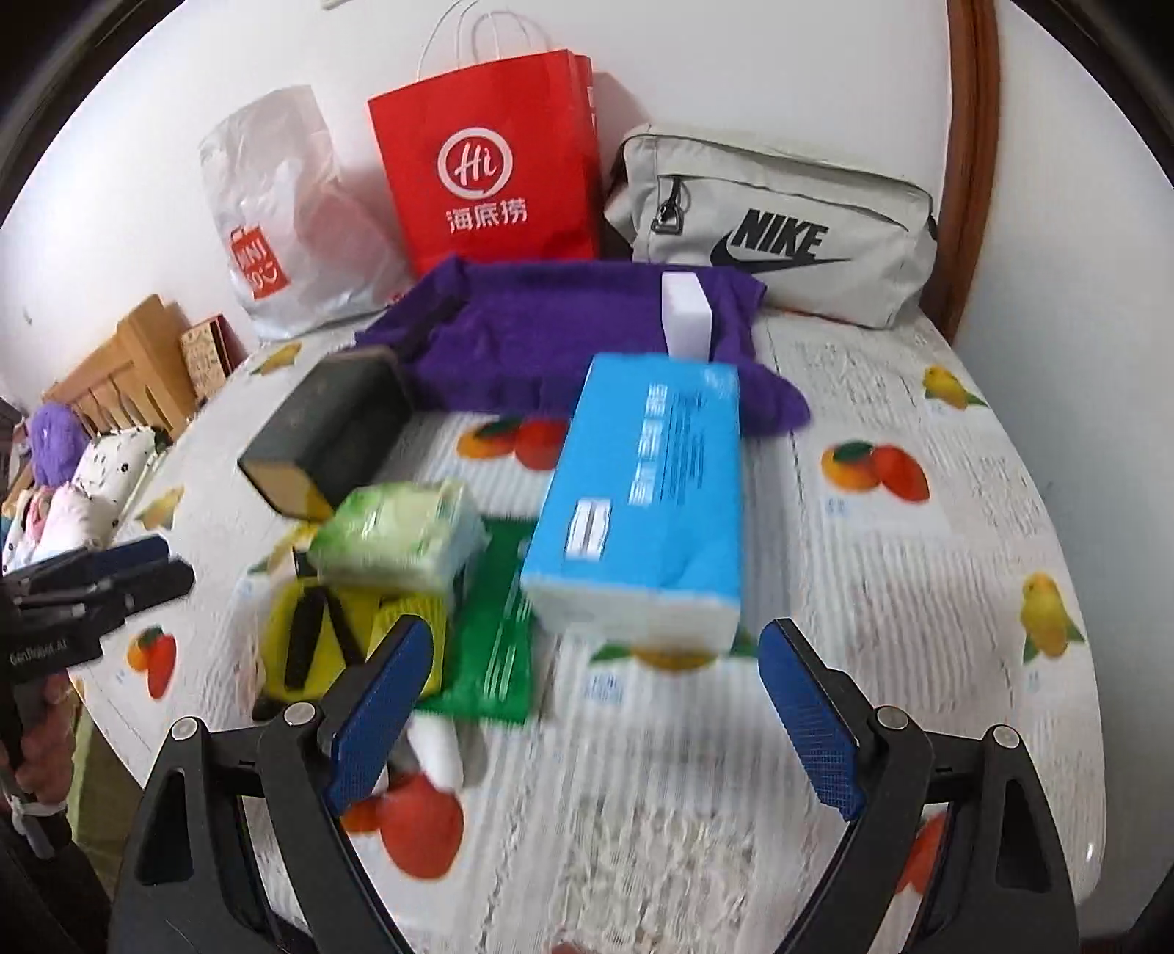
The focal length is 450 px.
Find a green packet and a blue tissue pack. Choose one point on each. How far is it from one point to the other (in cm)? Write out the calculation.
Green packet: pixel (486, 664), depth: about 18.7 cm
Blue tissue pack: pixel (633, 558), depth: about 17.0 cm
Offset in the image plane: about 8.1 cm
Depth offset = 18.7 - 17.0 = 1.7 cm
Total distance = sqrt(offset in the image plane^2 + depth offset^2) = sqrt(8.1^2 + 1.7^2) = 8.3 cm
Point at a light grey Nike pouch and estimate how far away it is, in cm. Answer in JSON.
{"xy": [837, 240], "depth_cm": 33.7}
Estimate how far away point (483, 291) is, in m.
0.451
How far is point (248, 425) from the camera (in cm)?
36.6
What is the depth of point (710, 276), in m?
0.386
